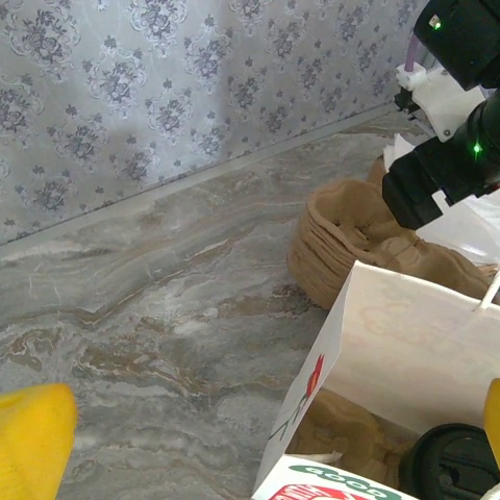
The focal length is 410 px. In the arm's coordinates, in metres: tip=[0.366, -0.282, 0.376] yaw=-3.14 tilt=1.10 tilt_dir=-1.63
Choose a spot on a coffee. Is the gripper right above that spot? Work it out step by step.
Coffee: pixel (451, 464)
Going straight down, the gripper lands: below the image
Error right in the image ≈ 0.150 m
Error up in the image ≈ 0.026 m
Image right, in the arm's axes = (cos(yaw), sin(yaw)) = (cos(-3.14), sin(-3.14)) = (-1.000, -0.002)
Image up, in the arm's axes = (-sin(yaw), cos(yaw)) = (0.002, -1.000)
Move = error right × image right + error up × image up = 0.150 × (-1.000, -0.002) + 0.026 × (0.002, -1.000) = (-0.150, -0.026) m
Goal = tip + move = (0.366, -0.282) + (-0.150, -0.026) = (0.216, -0.308) m
Length of the move = √((-0.150)² + (-0.026)²) = 0.152 m
Lined up (within 0.02 m)? 0.152 ≥ 0.02, so no
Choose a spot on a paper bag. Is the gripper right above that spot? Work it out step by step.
Paper bag: pixel (433, 345)
Going straight down, the gripper lands: below the image
Error right in the image ≈ 0.120 m
Error up in the image ≈ 0.085 m
Image right, in the arm's axes = (cos(yaw), sin(yaw)) = (cos(-3.14), sin(-3.14)) = (-1.000, -0.002)
Image up, in the arm's axes = (-sin(yaw), cos(yaw)) = (0.002, -1.000)
Move = error right × image right + error up × image up = 0.120 × (-1.000, -0.002) + 0.085 × (0.002, -1.000) = (-0.120, -0.085) m
Goal = tip + move = (0.366, -0.282) + (-0.120, -0.085) = (0.246, -0.367) m
Length of the move = √((-0.120)² + (-0.085)²) = 0.147 m
Lined up (within 0.02 m)? 0.147 ≥ 0.02, so no
